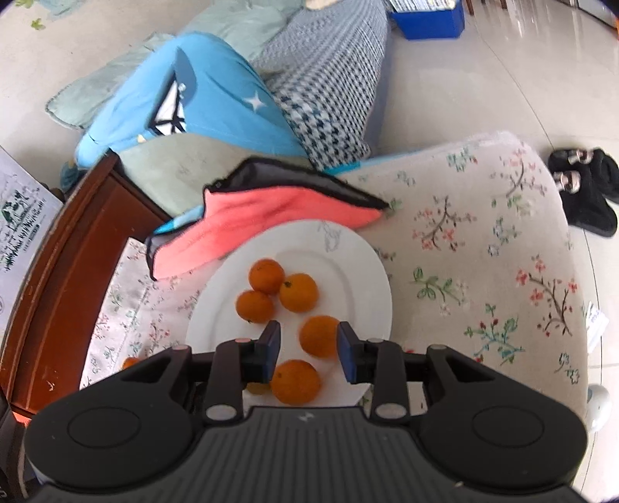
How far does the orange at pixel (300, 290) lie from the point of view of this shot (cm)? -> About 21.8 cm from the camera.
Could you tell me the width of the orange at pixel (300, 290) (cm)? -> Around 3.0 cm, I'd say.
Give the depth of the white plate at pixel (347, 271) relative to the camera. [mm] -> 225 mm from the camera.
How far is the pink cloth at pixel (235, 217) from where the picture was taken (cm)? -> Depth: 31.9 cm.
